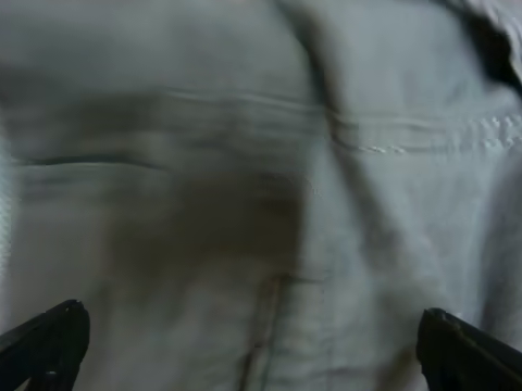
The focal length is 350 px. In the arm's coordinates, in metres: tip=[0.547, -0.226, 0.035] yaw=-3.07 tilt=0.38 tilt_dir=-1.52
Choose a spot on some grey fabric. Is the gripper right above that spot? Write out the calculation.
Grey fabric: at (200, 202)
Where the gripper would land: (252, 278)
Offset right in the image ≈ -0.020 m
Offset up in the image ≈ 0.029 m
Image right, in the arm's axes = (cos(yaw), sin(yaw)) = (cos(-3.07), sin(-3.07)) = (-0.997, -0.072)
Image up, in the arm's axes = (-sin(yaw), cos(yaw)) = (0.072, -0.997)
Move = offset right · image right + offset up · image up = -0.020 · (-0.997, -0.072) + 0.029 · (0.072, -0.997) = (0.022, -0.027) m
New position = tip + move = (0.547, -0.226) + (0.022, -0.027) = (0.569, -0.253) m
Length of the move = √(0.022² + (-0.027)²) = 0.035 m
Lined up (within 0.02 m)? 0.035 ≥ 0.02, so no
